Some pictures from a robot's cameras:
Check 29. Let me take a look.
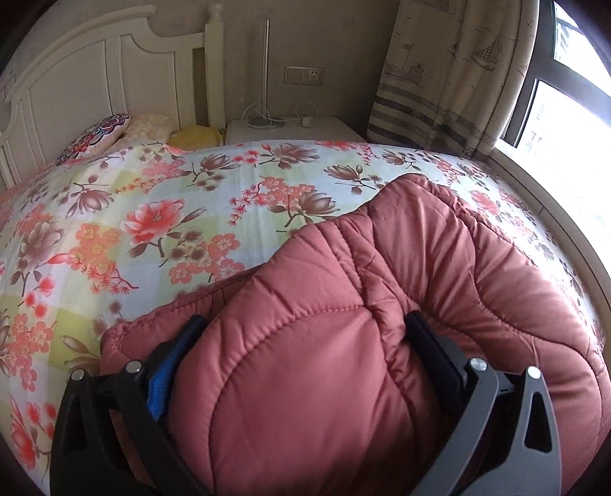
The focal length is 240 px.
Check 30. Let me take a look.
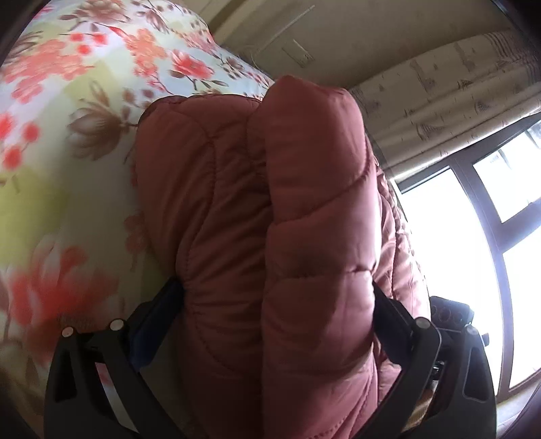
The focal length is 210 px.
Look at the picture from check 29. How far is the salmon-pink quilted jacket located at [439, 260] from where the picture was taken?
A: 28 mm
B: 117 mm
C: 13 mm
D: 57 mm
B
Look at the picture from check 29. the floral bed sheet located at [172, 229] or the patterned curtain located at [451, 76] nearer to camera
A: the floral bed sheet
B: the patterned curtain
A
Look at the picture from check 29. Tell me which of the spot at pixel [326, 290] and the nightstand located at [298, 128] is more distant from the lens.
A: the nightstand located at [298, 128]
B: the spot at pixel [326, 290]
A
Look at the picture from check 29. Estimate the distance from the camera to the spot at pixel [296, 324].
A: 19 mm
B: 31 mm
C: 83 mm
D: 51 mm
C
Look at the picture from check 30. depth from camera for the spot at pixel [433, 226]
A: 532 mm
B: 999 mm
B
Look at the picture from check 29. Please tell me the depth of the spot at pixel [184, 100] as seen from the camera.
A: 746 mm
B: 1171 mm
A
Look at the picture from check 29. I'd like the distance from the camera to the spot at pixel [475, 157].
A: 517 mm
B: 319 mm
A
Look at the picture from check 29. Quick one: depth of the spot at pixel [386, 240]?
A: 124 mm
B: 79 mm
A
